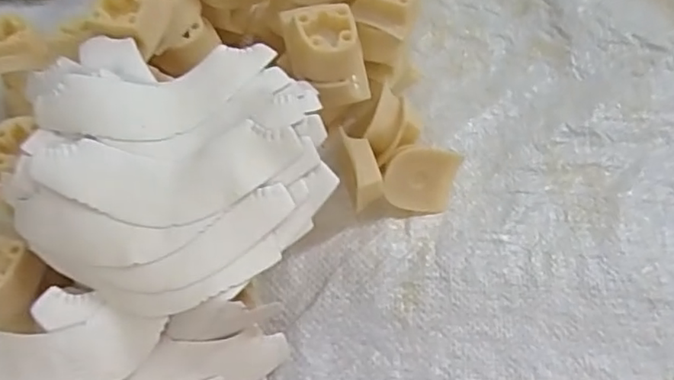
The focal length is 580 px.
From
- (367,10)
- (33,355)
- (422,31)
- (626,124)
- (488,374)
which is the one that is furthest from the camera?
(422,31)

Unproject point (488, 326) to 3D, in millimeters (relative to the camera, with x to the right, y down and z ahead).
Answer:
(83, 75, 320)

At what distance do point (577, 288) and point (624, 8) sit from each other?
23.0 centimetres

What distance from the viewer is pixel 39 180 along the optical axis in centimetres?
26.5

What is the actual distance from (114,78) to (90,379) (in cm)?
13.7

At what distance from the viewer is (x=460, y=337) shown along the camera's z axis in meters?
0.316

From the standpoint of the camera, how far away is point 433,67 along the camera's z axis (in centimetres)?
40.9

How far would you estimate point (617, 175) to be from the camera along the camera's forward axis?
368mm

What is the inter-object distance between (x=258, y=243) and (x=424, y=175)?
0.387ft

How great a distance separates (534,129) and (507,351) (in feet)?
0.492

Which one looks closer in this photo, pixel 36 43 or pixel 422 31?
pixel 36 43

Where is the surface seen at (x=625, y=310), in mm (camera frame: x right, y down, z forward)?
(163, 68, 324)

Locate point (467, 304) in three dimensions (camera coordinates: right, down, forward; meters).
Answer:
(0.073, 0.064, 0.325)

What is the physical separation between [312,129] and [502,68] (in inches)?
7.89

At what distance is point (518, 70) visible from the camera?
1.346 feet

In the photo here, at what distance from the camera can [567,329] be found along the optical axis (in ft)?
1.047

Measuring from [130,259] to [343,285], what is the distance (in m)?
0.117

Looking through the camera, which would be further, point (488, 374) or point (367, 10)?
point (367, 10)

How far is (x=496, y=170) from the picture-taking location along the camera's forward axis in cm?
36.7

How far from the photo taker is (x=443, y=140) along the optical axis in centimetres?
37.8

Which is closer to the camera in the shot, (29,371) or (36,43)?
(29,371)

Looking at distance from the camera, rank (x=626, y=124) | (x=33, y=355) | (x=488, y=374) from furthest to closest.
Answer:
(x=626, y=124) > (x=488, y=374) > (x=33, y=355)

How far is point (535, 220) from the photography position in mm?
350
